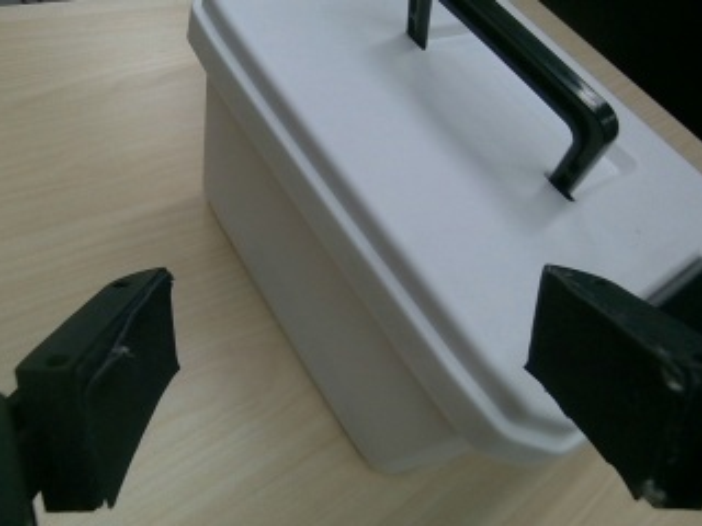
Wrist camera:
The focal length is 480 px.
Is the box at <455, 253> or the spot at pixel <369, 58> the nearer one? the box at <455, 253>
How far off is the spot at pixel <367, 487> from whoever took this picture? 253 mm
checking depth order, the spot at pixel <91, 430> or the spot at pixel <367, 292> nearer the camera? the spot at pixel <91, 430>
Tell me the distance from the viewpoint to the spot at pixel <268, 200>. 222 mm
